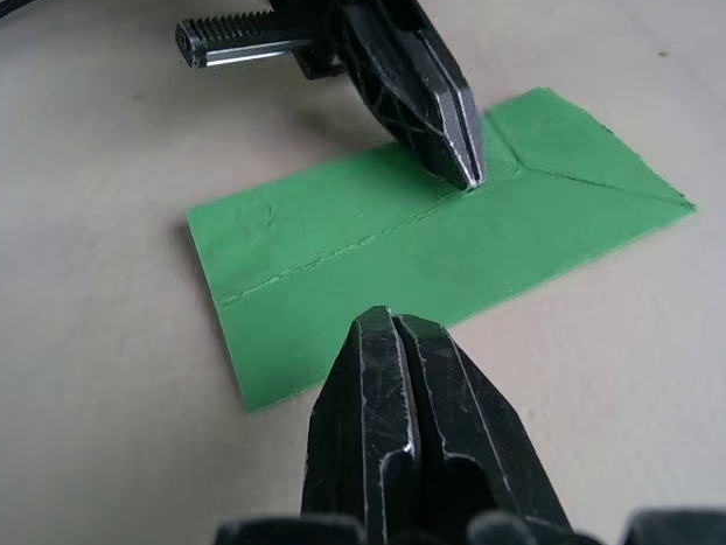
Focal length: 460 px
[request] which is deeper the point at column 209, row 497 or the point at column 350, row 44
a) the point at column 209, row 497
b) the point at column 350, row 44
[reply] b
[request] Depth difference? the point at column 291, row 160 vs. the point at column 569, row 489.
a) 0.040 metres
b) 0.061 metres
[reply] b
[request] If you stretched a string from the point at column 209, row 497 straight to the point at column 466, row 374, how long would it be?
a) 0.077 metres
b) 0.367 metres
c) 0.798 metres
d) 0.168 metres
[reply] a
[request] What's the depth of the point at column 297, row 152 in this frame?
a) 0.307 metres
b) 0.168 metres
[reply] b
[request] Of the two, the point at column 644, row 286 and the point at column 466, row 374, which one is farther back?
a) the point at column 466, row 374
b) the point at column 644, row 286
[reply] b
